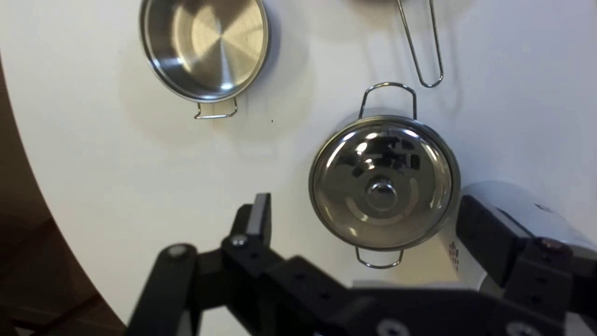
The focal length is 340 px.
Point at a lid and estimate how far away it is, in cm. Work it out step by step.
Pixel: (382, 185)
Endpoints: (321, 148), (444, 215)
Size in pixels = sqrt((444 - 321)^2 + (215 - 148)^2) = 140 px
Physical size ≈ 9.7 cm
Distance = focal length * physical size / size in pixels = 340 * 9.7 / 140 = 23.6 cm
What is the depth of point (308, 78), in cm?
28.3
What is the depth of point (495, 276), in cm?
13.3
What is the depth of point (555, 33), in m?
0.241
